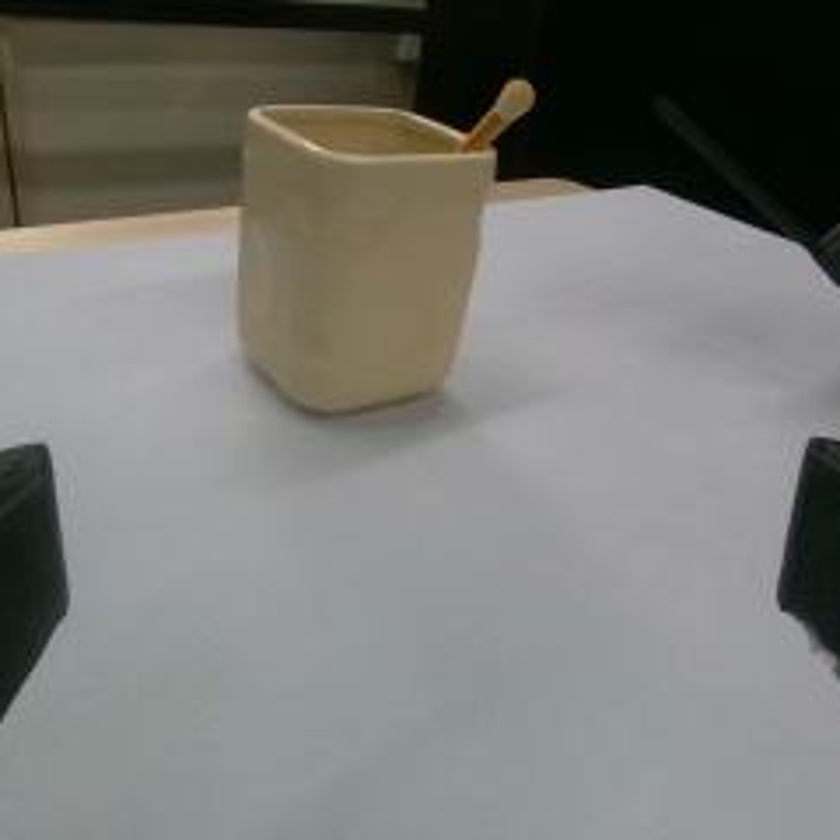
Check whether the width of the cup at x=365, y=194 is under 50 mm. Answer yes or no.
No
